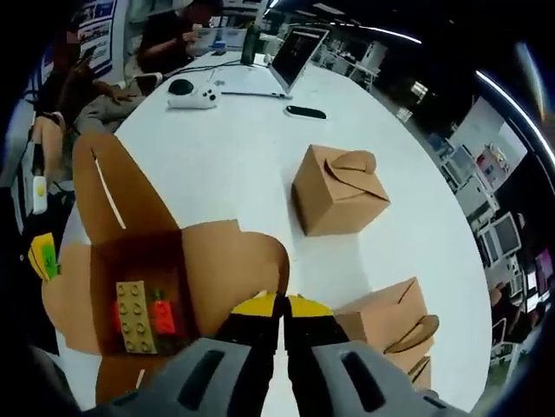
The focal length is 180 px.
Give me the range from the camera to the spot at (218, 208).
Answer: 23.9 centimetres
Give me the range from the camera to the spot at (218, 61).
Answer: 69.4 centimetres
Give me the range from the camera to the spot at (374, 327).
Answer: 11.5 centimetres
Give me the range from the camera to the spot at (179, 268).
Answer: 15.0 centimetres
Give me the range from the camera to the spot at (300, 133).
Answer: 39.4 centimetres
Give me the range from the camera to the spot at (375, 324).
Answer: 11.7 centimetres
